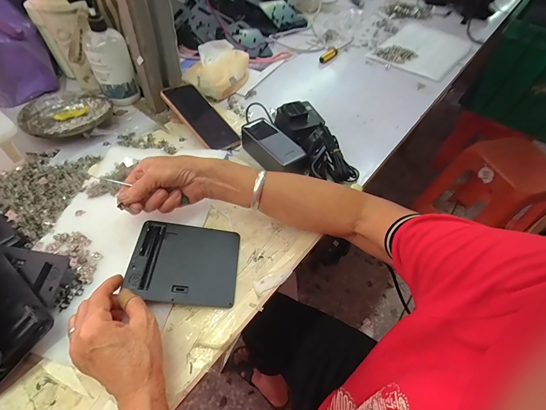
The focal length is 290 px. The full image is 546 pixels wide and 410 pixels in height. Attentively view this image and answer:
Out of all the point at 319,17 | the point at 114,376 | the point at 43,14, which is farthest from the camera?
the point at 319,17

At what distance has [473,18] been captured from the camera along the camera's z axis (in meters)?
0.94

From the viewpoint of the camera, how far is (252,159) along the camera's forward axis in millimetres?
538

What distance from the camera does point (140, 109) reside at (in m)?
0.61

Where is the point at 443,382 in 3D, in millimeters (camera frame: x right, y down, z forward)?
(140, 146, 239)

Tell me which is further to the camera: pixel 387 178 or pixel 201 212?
pixel 387 178

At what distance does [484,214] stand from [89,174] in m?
1.31

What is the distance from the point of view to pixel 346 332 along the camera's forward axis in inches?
23.59

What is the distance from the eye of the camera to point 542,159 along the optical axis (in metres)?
1.11

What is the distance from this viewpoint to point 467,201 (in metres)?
1.48

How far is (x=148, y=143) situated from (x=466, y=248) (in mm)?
510

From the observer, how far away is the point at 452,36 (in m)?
0.89

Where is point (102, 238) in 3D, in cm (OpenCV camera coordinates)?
(-23.9, 4.7, 40.8)

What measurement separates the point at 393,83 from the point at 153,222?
0.73 metres

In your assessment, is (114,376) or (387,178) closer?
(114,376)

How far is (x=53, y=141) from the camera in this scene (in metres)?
0.52

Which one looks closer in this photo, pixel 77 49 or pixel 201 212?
pixel 201 212

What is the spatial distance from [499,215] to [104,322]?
131.4cm

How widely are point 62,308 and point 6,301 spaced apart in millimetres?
52

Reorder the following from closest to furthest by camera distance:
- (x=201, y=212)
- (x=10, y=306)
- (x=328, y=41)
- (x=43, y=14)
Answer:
(x=10, y=306) → (x=201, y=212) → (x=43, y=14) → (x=328, y=41)

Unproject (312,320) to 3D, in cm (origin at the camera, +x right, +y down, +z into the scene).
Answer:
(8.6, 25.0, 63.3)

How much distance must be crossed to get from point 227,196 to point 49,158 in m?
0.34

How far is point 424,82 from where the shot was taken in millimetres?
739
